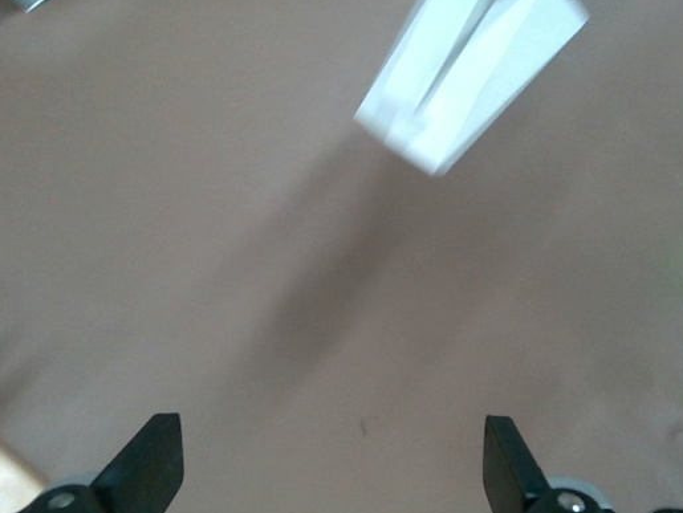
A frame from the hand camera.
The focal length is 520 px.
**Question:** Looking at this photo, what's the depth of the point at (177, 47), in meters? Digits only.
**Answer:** 0.653

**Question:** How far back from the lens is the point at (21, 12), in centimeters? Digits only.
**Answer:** 62.9

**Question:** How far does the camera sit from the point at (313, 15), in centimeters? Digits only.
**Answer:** 68.3

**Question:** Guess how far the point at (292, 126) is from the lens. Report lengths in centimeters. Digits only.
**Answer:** 66.6

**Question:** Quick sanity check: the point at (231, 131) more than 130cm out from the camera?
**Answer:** No

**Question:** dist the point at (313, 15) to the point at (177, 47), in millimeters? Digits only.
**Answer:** 182

